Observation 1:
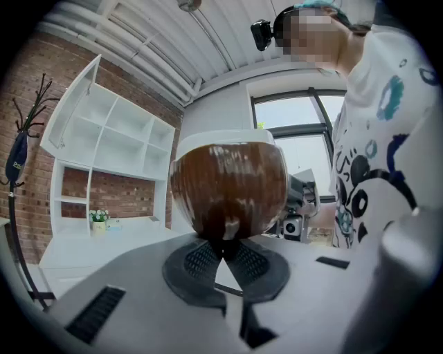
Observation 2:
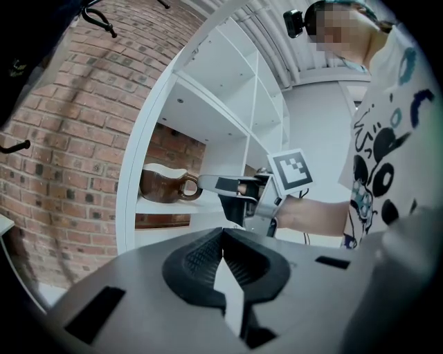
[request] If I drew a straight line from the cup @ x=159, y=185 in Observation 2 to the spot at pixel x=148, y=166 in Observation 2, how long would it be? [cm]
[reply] about 4.0 centimetres
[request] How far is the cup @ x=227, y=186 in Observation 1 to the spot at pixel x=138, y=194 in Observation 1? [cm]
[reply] about 138.0 centimetres
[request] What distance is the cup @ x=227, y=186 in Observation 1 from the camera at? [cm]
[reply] about 6.7 centimetres
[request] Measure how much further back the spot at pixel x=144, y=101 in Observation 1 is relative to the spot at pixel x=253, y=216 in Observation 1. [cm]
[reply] about 95.9 centimetres
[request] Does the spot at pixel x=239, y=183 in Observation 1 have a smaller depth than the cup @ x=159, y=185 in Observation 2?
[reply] yes
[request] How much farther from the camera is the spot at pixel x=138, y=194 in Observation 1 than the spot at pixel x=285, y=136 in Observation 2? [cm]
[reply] 22.8 centimetres
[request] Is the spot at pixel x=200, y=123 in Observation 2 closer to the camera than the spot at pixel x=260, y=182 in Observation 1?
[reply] no
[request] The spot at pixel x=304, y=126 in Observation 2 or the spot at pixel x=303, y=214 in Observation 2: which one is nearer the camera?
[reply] the spot at pixel x=303, y=214 in Observation 2
